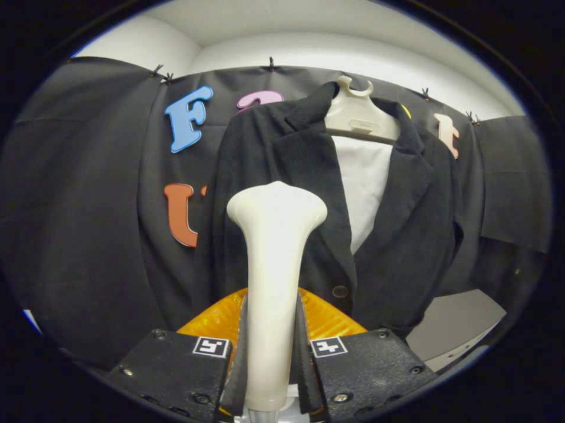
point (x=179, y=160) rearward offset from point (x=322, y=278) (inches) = 18.6
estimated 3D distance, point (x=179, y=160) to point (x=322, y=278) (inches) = 29.7
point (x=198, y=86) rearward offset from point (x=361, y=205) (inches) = 16.5
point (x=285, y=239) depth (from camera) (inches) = 5.0
